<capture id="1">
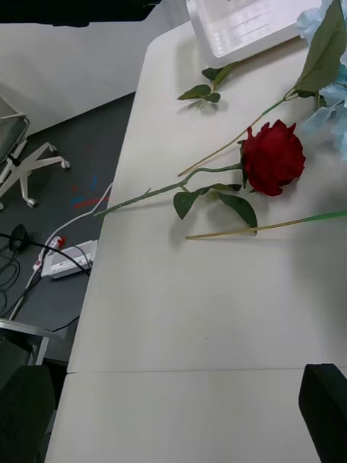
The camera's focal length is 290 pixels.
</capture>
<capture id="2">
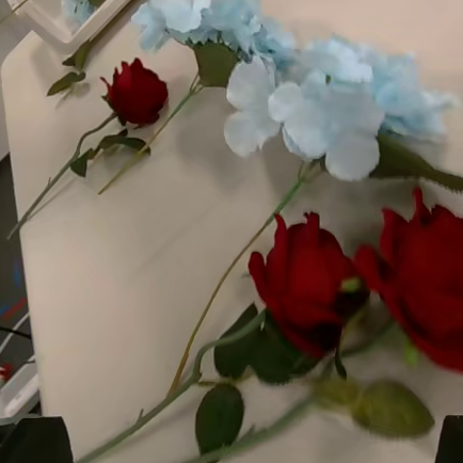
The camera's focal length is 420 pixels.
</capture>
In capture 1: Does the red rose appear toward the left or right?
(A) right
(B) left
A
